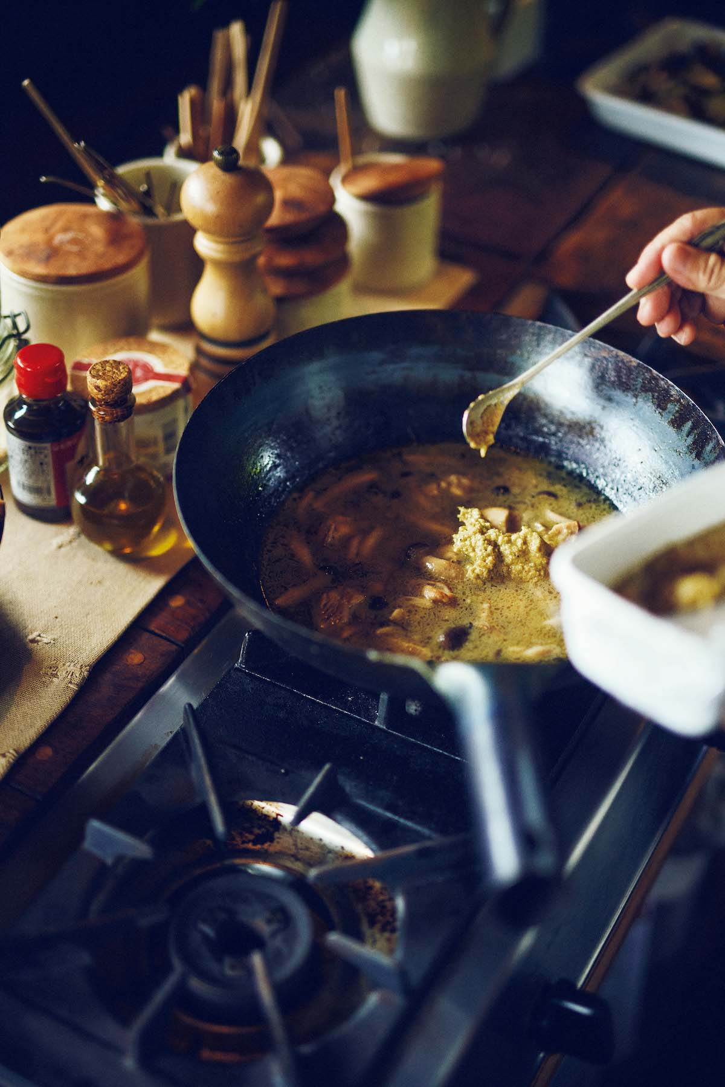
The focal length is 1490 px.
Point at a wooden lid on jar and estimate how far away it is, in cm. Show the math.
Pixel: (144, 367)
Endpoints: (74, 360), (188, 377)
Span in the image = √((188 - 74)² + (377 - 360)²) = 115 px
Actual span ≈ 9.2 cm
Depth = focal length · actual span / span in the image = 1490 · 9.2 / 115 = 119.2 cm
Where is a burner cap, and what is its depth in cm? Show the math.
Pixel: (238, 934)
Endpoints: (177, 967), (306, 907)
Span in the image = √((306 - 177)² + (967 - 907)²) = 142 px
Actual span ≈ 8.7 cm
Depth = focal length · actual span / span in the image = 1490 · 8.7 / 142 = 91.3 cm
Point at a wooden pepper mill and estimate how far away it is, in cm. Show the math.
Pixel: (228, 262)
Endpoints: (228, 147), (228, 371)
Span in the image = 371 - 147 = 224 px
Actual span ≈ 18.3 cm
Depth = focal length · actual span / span in the image = 1490 · 18.3 / 224 = 121.7 cm
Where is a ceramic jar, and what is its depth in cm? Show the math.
Pixel: (389, 234)
Endpoints: (357, 156), (412, 289)
Span in the image = √((412 - 357)² + (289 - 156)²) = 144 px
Actual span ≈ 13.7 cm
Depth = focal length · actual span / span in the image = 1490 · 13.7 / 144 = 141.8 cm
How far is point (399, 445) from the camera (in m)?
1.222
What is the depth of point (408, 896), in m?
0.925
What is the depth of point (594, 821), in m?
0.982
